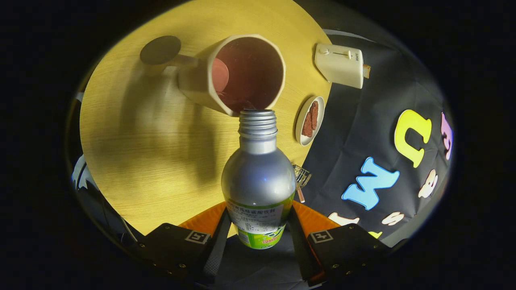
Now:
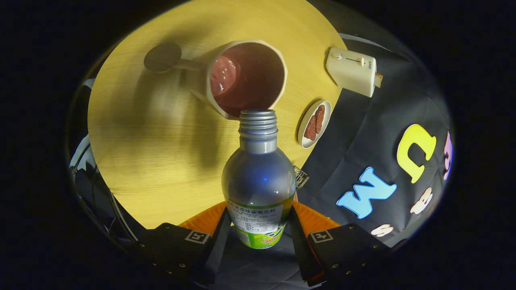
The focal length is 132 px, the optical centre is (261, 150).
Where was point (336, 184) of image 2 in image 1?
[339, 178]
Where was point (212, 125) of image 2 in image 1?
[209, 129]
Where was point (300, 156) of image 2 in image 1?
[299, 154]
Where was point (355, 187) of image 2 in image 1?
[358, 178]
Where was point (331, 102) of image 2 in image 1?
[324, 98]
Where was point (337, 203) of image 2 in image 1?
[342, 197]
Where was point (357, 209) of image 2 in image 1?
[363, 200]
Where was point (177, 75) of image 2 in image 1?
[170, 78]
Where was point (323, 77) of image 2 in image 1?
[313, 73]
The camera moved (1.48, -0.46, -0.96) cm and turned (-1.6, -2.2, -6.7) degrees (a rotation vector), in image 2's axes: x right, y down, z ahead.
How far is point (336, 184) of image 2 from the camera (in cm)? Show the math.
Same point in image 1: (339, 178)
Lens distortion: too large to triangulate
Depth: about 65.4 cm
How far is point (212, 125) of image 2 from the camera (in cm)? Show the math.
Same point in image 1: (209, 129)
Lens distortion: too large to triangulate
Depth: about 24.1 cm
